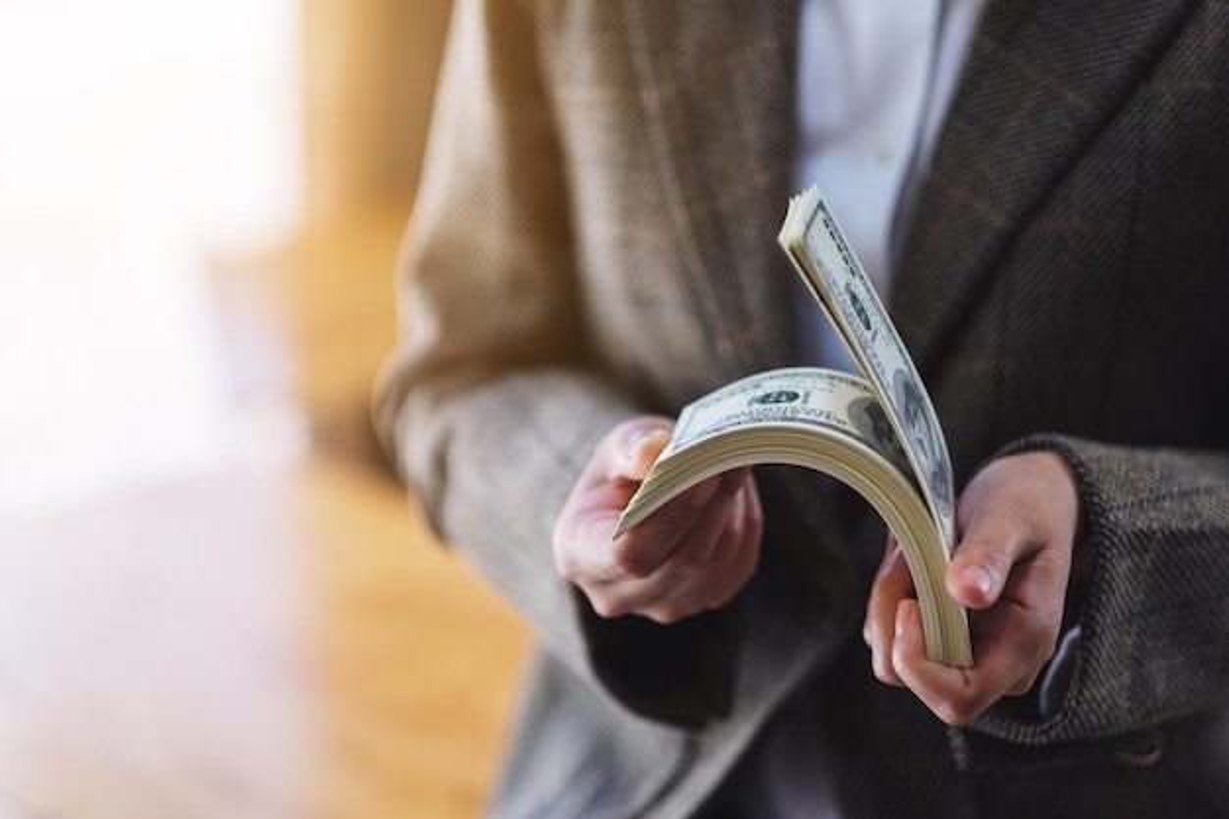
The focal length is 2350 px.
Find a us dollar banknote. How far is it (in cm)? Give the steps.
Location: (872, 344)
Edge pixels: (798, 195), (955, 541)
Size in the image = √((955 - 798)² + (541 - 195)²) = 380 px
True size ≈ 12.0 cm
Distance from the camera = focal length × true size / size in the image = 2350 × 12.0 / 380 = 74.2 cm
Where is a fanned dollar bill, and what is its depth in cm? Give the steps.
Location: (835, 427)
Edge pixels: (780, 234), (964, 662)
Size in the image = √((964 - 780)² + (662 - 234)²) = 466 px
True size ≈ 15.1 cm
Distance from the camera = focal length × true size / size in the image = 2350 × 15.1 / 466 = 76.1 cm
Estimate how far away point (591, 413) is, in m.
0.988
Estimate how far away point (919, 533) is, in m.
0.763
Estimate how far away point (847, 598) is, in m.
0.936
